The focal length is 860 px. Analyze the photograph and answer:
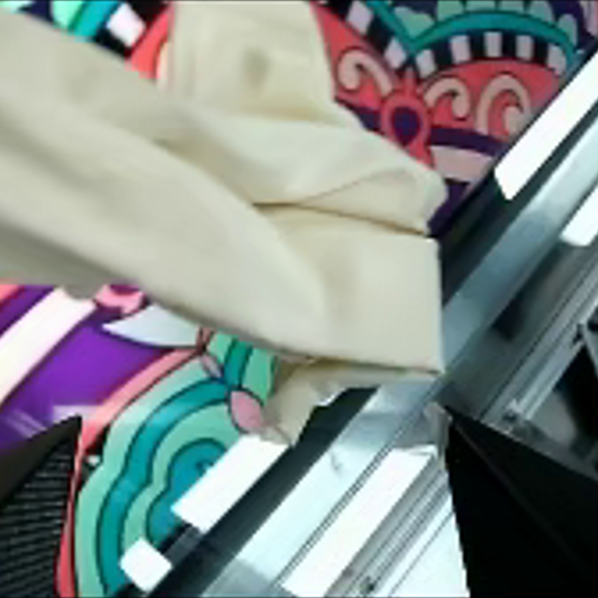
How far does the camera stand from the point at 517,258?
0.609 m

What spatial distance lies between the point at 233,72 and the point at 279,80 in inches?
1.10

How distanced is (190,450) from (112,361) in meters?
0.073

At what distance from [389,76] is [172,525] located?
0.304 meters

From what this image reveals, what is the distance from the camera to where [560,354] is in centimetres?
63.1

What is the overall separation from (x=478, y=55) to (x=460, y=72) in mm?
21

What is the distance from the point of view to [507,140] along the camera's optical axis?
616 millimetres

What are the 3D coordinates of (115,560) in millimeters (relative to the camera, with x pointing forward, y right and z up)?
(446, -97, -139)

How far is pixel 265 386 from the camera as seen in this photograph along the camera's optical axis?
0.493 m

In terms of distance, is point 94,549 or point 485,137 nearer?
point 94,549

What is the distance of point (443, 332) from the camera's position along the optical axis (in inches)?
22.45

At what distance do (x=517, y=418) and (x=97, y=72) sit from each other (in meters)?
0.373

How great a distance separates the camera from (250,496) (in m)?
0.495

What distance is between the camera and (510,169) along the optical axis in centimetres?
61.3

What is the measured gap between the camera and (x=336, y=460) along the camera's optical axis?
0.525 m

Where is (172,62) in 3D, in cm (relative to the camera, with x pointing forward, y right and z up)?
(44.3, -6.6, 12.3)

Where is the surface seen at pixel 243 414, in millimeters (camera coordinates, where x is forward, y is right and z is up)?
(486, -31, -66)

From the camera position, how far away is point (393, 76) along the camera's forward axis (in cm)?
54.7

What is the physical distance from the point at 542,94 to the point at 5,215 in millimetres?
423
